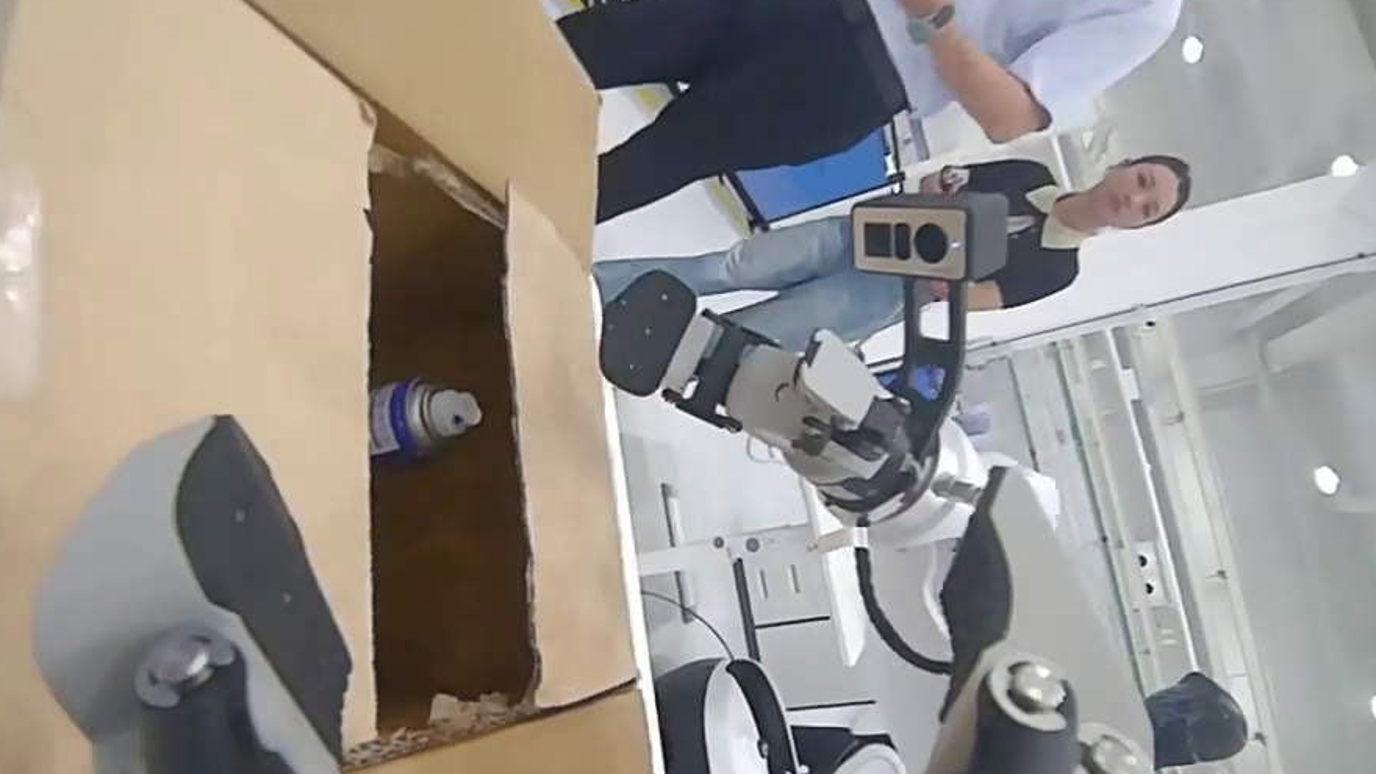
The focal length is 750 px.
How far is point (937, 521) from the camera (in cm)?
37.4
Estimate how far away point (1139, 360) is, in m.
5.907
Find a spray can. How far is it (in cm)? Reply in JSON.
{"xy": [413, 419], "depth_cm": 36.5}
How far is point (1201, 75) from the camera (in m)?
5.131
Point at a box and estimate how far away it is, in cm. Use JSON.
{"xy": [261, 132], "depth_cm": 21.9}
